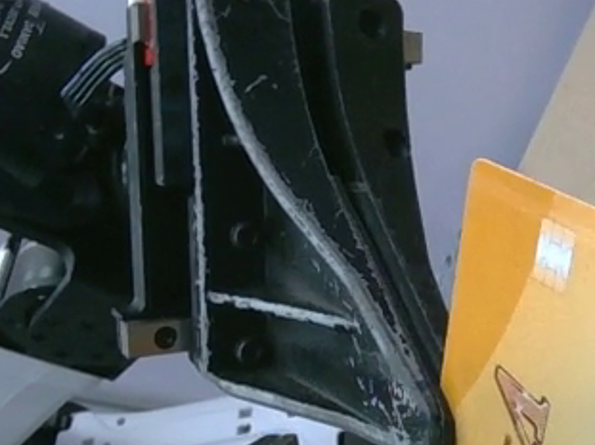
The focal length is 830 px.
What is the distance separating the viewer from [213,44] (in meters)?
0.204

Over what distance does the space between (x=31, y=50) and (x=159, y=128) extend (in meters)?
0.087

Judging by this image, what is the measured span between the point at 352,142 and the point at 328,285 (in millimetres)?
37

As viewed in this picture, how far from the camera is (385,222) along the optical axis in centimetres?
19.2

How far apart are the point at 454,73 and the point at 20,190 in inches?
17.79

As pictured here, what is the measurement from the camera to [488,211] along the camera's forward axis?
149 mm

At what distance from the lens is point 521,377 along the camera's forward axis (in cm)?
14.0

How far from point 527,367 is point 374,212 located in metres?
0.065

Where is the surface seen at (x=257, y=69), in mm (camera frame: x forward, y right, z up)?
(206, -8, 35)

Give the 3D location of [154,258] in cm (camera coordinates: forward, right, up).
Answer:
(22.9, -3.6, -1.0)

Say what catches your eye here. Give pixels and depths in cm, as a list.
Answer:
- tan-orange credit card (555, 415): 13.2 cm

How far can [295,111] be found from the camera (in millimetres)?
205

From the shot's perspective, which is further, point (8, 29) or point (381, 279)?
point (8, 29)

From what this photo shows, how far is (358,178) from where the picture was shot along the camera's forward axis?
201mm

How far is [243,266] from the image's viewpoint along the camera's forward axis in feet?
0.711

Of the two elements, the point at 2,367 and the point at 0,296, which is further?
the point at 2,367

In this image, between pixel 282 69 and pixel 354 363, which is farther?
pixel 282 69

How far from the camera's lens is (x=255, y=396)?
0.674 feet
